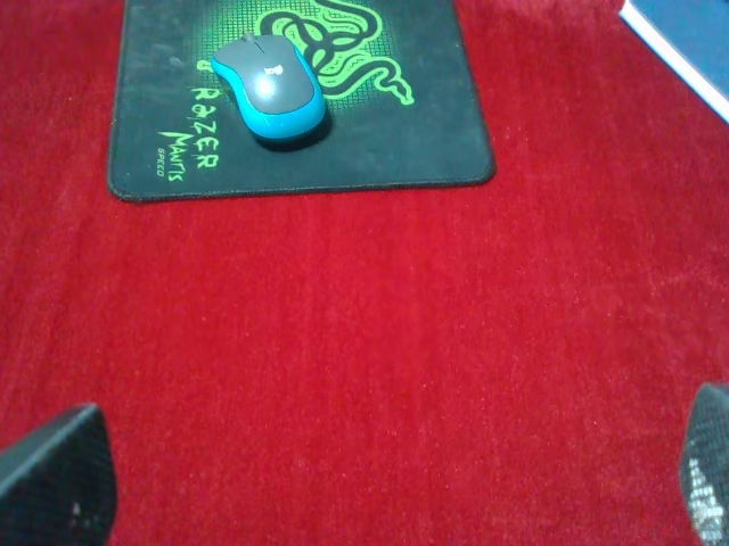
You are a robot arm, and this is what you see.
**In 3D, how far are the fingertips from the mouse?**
The gap is 35.2 centimeters.

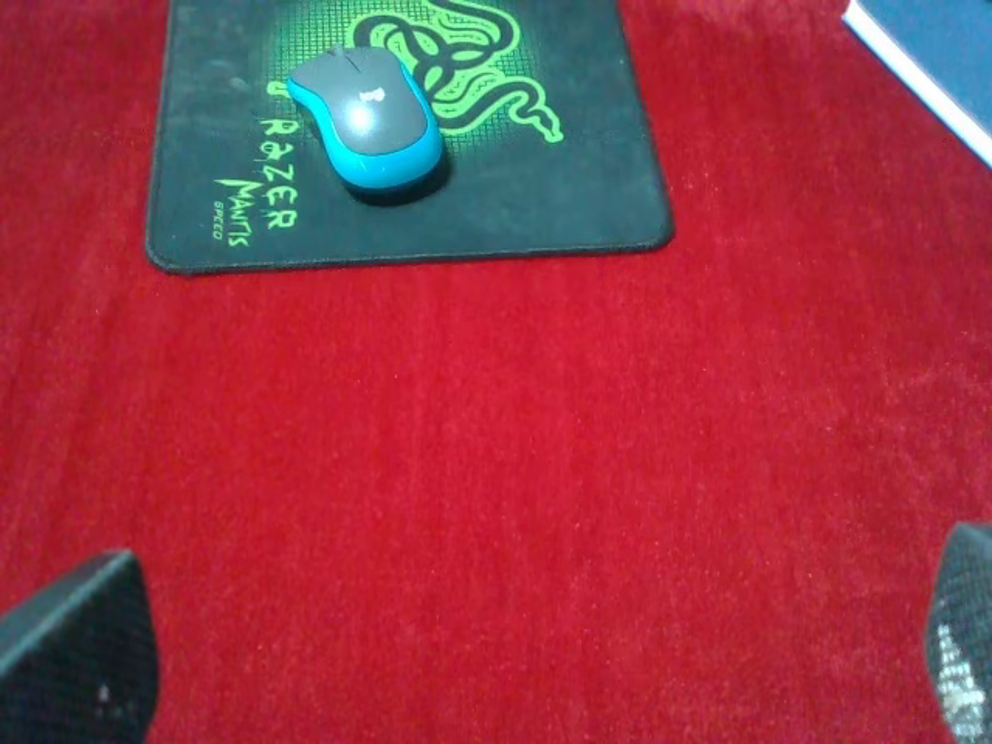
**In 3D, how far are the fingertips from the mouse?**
The gap is 35.2 centimeters.

